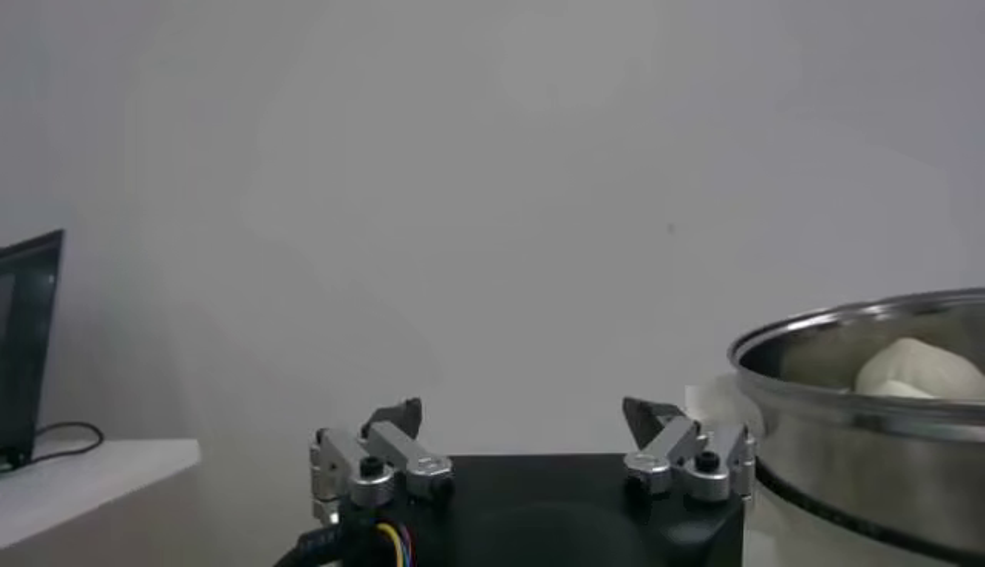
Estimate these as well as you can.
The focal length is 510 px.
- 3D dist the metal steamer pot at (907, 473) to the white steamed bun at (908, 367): 18.9 cm.
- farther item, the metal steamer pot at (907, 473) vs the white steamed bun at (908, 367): The white steamed bun.
